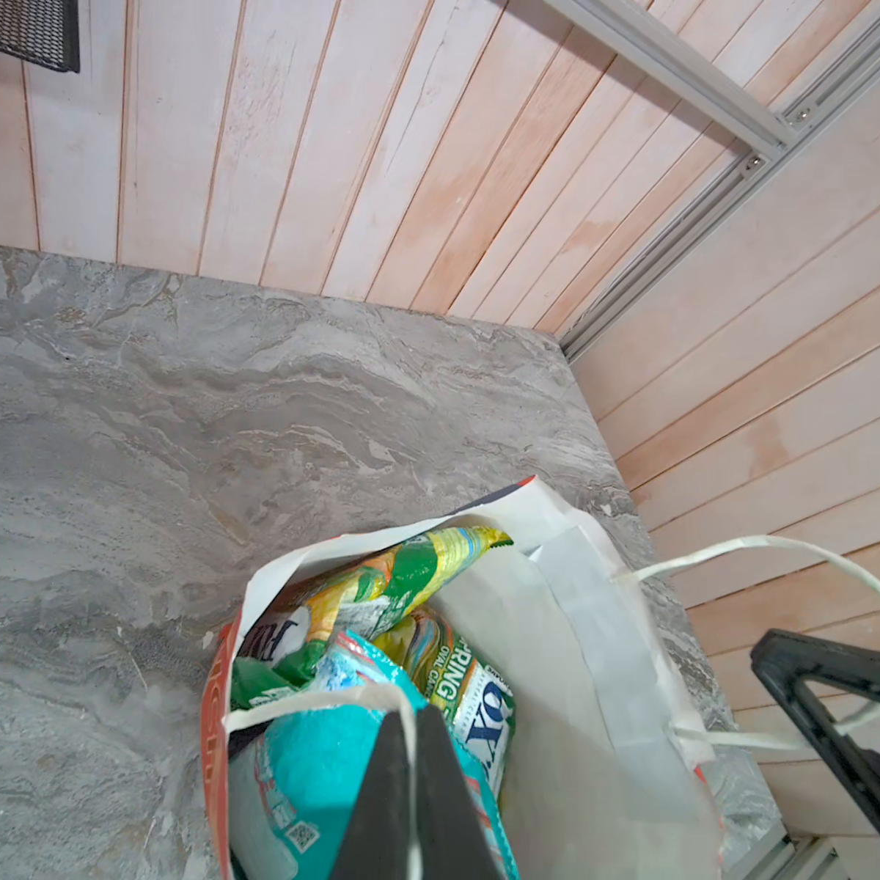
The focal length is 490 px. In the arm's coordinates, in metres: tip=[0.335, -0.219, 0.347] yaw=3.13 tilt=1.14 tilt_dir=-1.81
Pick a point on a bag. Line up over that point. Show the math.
Bag: at (603, 798)
Where the gripper would land: (185, 809)
Error right in the picture ≈ 0.177 m
Error up in the picture ≈ -0.002 m
Picture right, in the arm's axes = (cos(yaw), sin(yaw)) = (cos(3.13), sin(3.13)) = (-1.000, 0.012)
Picture up, in the arm's axes = (-sin(yaw), cos(yaw)) = (-0.012, -1.000)
Move = error right × picture right + error up × picture up = 0.177 × (-1.000, 0.012) + (-0.002) × (-0.012, -1.000) = (-0.177, 0.004) m
Target = tip + move = (0.335, -0.219) + (-0.177, 0.004) = (0.158, -0.215) m
Distance to move = √((-0.177)² + 0.004²) = 0.177 m
Lined up already (within 0.02 m)? 0.177 ≥ 0.02, so no
